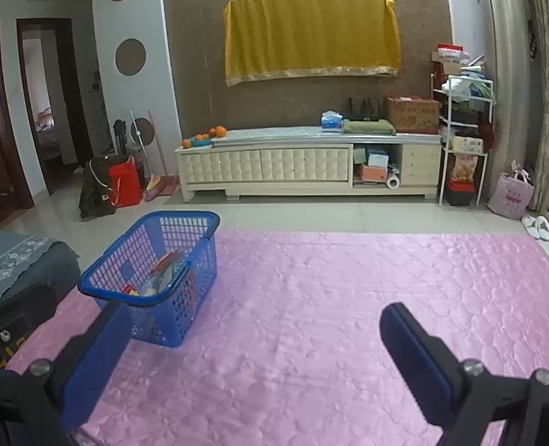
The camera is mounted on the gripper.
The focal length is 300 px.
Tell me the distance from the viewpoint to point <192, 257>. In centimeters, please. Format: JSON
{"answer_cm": 44}
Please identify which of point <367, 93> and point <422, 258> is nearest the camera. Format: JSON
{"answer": "point <422, 258>"}
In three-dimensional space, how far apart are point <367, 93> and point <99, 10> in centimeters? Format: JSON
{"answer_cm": 221}
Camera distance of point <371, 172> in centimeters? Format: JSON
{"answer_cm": 175}
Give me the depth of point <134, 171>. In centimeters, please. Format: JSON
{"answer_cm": 199}
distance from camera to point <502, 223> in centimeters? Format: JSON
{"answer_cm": 144}
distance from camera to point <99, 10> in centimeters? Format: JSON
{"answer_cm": 164}
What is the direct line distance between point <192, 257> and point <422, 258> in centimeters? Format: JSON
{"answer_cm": 47}
